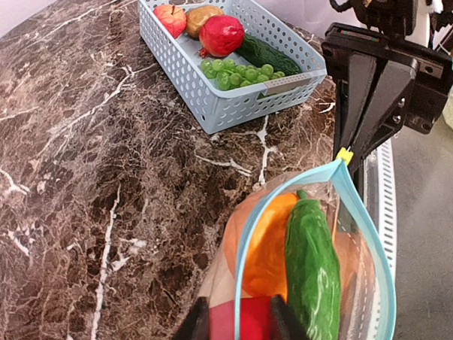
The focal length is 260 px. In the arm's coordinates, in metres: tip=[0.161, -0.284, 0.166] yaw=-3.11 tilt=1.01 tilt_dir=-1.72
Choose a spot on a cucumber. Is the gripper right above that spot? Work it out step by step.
Cucumber: at (312, 266)
Going straight down, the gripper lands at: (196, 311)
Gap right in the picture ≈ 0.038 m
Gap up in the picture ≈ 0.018 m
Picture right, in the arm's axes = (cos(yaw), sin(yaw)) = (cos(-3.11), sin(-3.11)) = (-1.000, -0.032)
Picture up, in the arm's axes = (-sin(yaw), cos(yaw)) = (0.032, -1.000)
Move = gap right · picture right + gap up · picture up = 0.038 · (-1.000, -0.032) + 0.018 · (0.032, -1.000) = (-0.037, -0.019) m
Target = tip + move = (0.161, -0.284) + (-0.037, -0.019) = (0.124, -0.303) m
Distance to move = √((-0.037)² + (-0.019)²) = 0.042 m
Lined up (within 0.02 m)? 0.042 ≥ 0.02, so no
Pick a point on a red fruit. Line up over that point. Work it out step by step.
Red fruit: at (222, 33)
Going straight down, the gripper lands at: (196, 311)
Gap right in the picture ≈ 0.005 m
Gap up in the picture ≈ 0.368 m
Picture right, in the arm's axes = (cos(yaw), sin(yaw)) = (cos(-3.11), sin(-3.11)) = (-1.000, -0.032)
Picture up, in the arm's axes = (-sin(yaw), cos(yaw)) = (0.032, -1.000)
Move = gap right · picture right + gap up · picture up = 0.005 · (-1.000, -0.032) + 0.368 · (0.032, -1.000) = (0.007, -0.368) m
Target = tip + move = (0.161, -0.284) + (0.007, -0.368) = (0.168, -0.652) m
Distance to move = √(0.007² + (-0.368)²) = 0.368 m
Already lined up (within 0.02 m)? 0.368 ≥ 0.02, so no
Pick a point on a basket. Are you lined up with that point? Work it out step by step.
Basket: at (219, 110)
Going straight down, the gripper lands at: (196, 311)
Gap right in the picture ≈ 0.007 m
Gap up in the picture ≈ 0.205 m
Picture right, in the arm's axes = (cos(yaw), sin(yaw)) = (cos(-3.11), sin(-3.11)) = (-1.000, -0.032)
Picture up, in the arm's axes = (-sin(yaw), cos(yaw)) = (0.032, -1.000)
Move = gap right · picture right + gap up · picture up = 0.007 · (-1.000, -0.032) + 0.205 · (0.032, -1.000) = (0.000, -0.205) m
Target = tip + move = (0.161, -0.284) + (0.000, -0.205) = (0.161, -0.489) m
Distance to move = √(0.000² + (-0.205)²) = 0.205 m
Lined up (within 0.02 m)? 0.205 ≥ 0.02, so no
